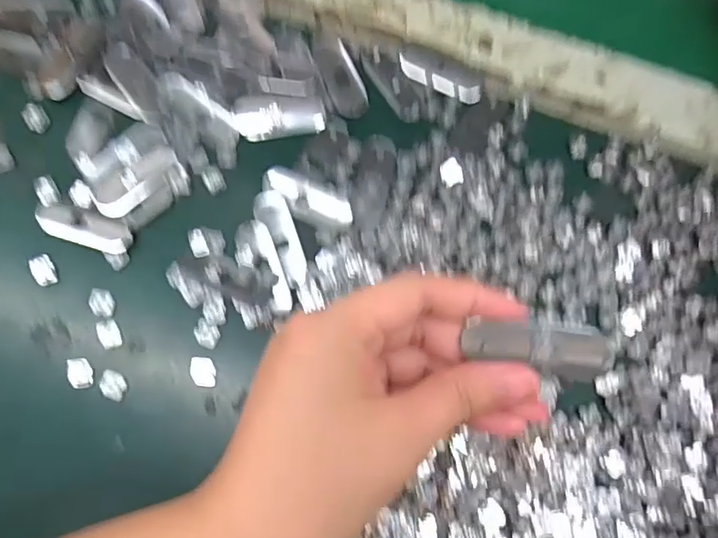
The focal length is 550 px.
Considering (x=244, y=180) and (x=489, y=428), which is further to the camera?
(x=244, y=180)

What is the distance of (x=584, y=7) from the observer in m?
0.48

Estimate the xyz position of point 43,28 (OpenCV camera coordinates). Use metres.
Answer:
(-0.182, -0.137, 0.322)

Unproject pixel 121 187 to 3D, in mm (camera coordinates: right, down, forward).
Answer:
(-128, -43, 296)

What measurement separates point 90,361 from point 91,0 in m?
0.21

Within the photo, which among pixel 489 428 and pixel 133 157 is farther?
pixel 133 157

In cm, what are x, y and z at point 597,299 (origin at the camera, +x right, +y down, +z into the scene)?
(12.4, 1.7, 29.6)

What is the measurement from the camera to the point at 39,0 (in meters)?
0.33

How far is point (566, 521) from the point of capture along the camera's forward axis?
256 millimetres

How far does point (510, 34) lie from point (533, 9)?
18.4cm

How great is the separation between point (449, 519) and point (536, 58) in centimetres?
26.0

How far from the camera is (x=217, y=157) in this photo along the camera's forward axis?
1.005 ft

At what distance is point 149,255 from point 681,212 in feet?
0.94

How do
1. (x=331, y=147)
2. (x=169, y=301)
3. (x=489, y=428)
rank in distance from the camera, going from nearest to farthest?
1. (x=489, y=428)
2. (x=169, y=301)
3. (x=331, y=147)

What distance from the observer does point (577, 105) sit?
1.106ft

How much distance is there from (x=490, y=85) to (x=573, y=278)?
0.395 feet

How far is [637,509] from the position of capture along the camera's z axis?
260 mm

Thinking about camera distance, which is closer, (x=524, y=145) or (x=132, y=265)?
(x=132, y=265)

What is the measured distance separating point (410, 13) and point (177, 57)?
138 mm

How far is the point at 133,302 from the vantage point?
0.28 meters

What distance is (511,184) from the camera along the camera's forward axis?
1.032ft

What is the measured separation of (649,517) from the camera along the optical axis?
10.24 inches

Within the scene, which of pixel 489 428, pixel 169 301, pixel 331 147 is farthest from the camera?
pixel 331 147
